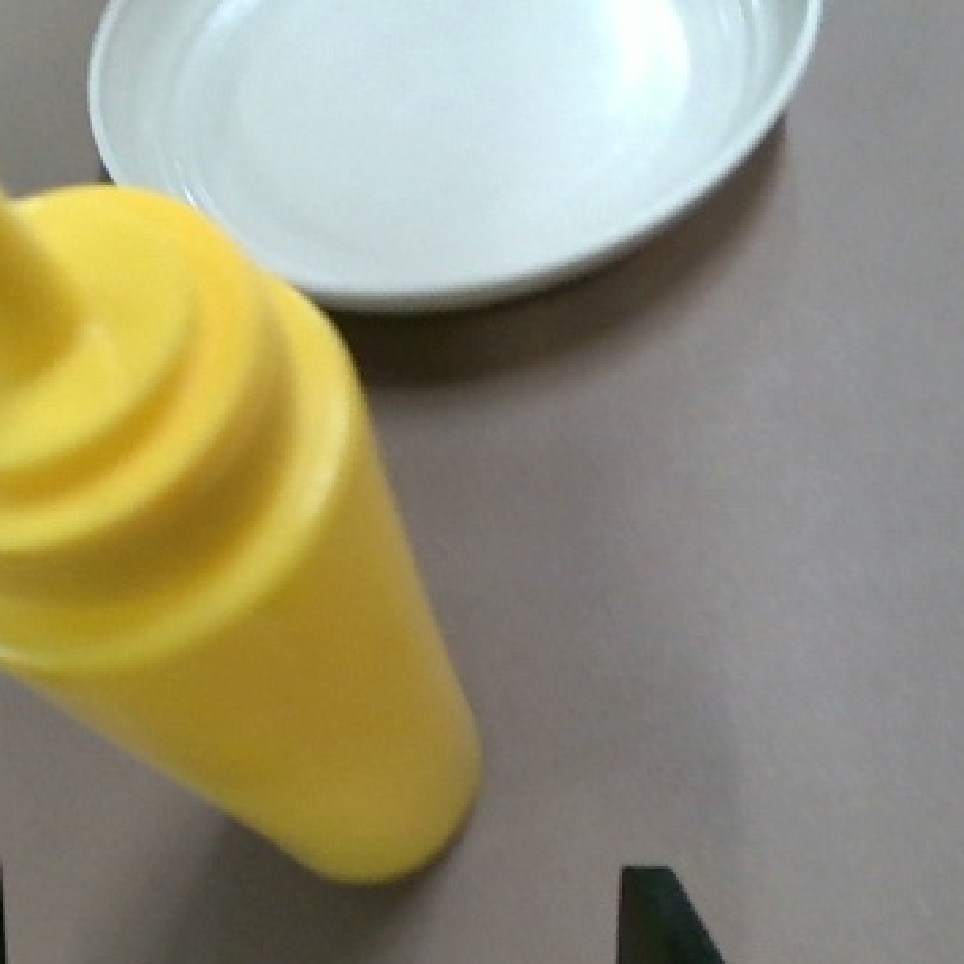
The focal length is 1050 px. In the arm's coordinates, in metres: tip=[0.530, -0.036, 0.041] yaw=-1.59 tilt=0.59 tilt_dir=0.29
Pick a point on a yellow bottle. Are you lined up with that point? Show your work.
Yellow bottle: at (196, 615)
Going straight down, the gripper lands at: (381, 911)
Gap right in the picture ≈ 0.013 m (measured in the arm's xy plane; from this camera angle, the point appears left of the landing spot)
Gap up in the picture ≈ 0.014 m
Picture right, in the arm's axes = (cos(yaw), sin(yaw)) = (cos(-1.59), sin(-1.59)) = (-0.019, -1.000)
Picture up, in the arm's axes = (-sin(yaw), cos(yaw)) = (1.000, -0.019)
Move = gap right × picture right + gap up × picture up = 0.013 × (-0.019, -1.000) + 0.014 × (1.000, -0.019) = (0.014, -0.013) m
New position = tip + move = (0.530, -0.036) + (0.014, -0.013) = (0.544, -0.049) m
Distance to move = √(0.014² + (-0.013)²) = 0.019 m
Lined up (within 0.02 m)? 0.019 < 0.02, so yes
